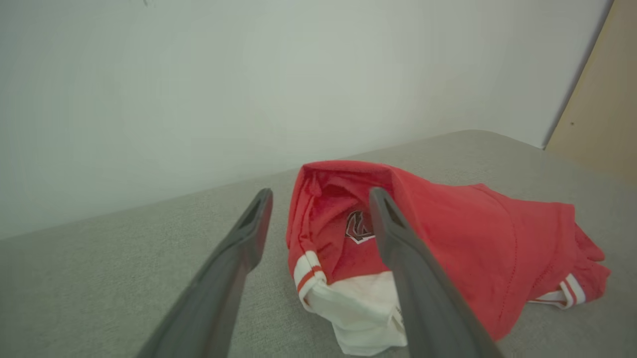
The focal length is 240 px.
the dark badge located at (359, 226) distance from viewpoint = 19.7 centimetres.
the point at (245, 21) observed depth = 39.5 centimetres.
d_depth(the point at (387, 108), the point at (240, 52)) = 19.1 centimetres.
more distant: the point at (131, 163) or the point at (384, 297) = The point at (131, 163).
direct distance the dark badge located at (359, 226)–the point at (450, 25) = 64.9 centimetres.
